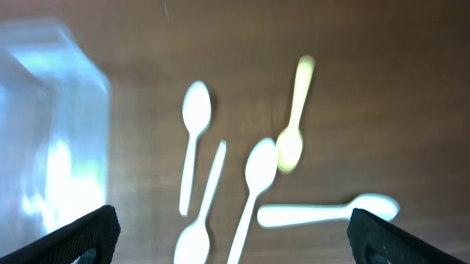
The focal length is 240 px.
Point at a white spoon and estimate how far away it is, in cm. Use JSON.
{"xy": [277, 215], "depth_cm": 29.0}
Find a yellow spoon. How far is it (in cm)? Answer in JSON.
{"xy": [289, 144], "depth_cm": 30.3}
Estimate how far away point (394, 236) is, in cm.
7.0
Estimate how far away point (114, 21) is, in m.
0.384
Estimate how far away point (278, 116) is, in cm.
32.4
